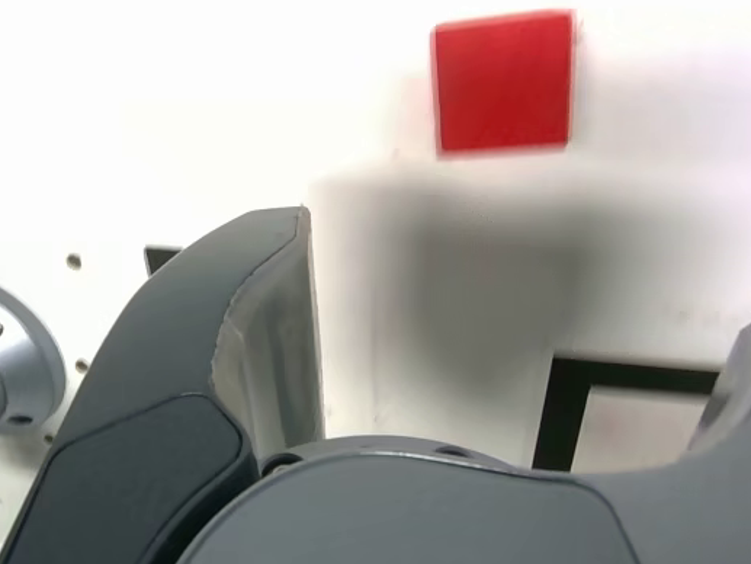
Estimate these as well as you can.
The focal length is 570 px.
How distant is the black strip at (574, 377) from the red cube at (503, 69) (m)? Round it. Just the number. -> 0.14
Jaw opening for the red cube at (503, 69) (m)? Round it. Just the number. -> 0.05
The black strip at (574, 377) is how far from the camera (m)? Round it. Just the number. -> 0.25
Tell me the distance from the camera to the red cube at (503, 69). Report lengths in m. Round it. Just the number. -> 0.21
